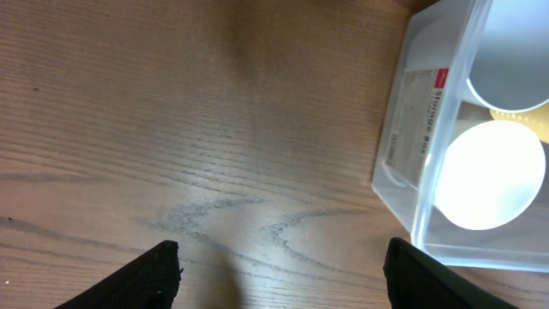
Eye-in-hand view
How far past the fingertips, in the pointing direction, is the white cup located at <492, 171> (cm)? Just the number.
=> 8.9
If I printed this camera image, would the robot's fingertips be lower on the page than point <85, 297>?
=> no
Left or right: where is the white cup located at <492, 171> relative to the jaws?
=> right
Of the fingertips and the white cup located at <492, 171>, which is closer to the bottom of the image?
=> the fingertips
